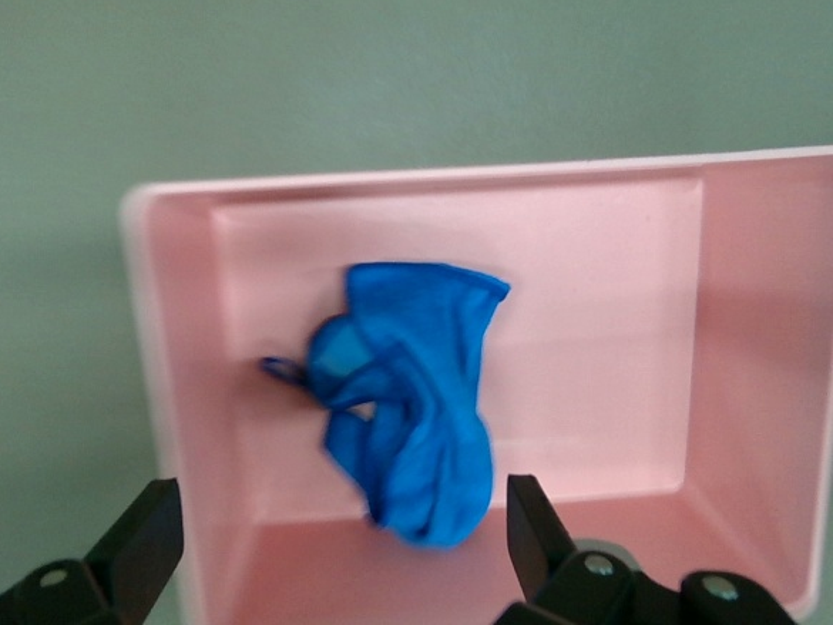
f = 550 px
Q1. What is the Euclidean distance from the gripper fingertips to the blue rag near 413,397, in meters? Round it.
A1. 0.16

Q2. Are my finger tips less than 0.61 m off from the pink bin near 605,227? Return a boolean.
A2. True

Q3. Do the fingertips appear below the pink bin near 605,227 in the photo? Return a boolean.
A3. True

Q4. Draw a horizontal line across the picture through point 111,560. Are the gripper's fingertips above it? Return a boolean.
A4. True

